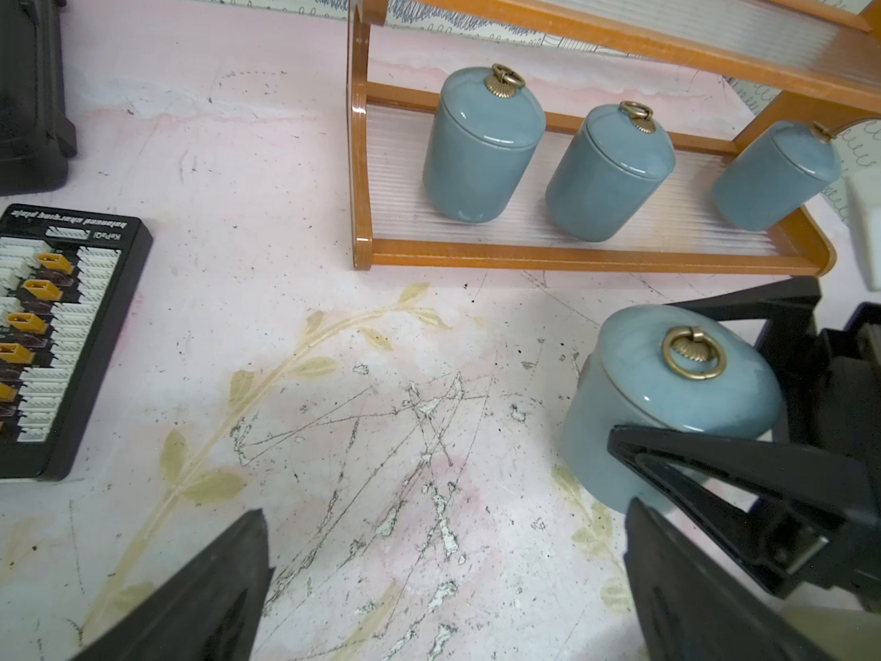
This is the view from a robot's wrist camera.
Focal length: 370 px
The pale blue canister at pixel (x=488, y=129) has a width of 0.07 metres.
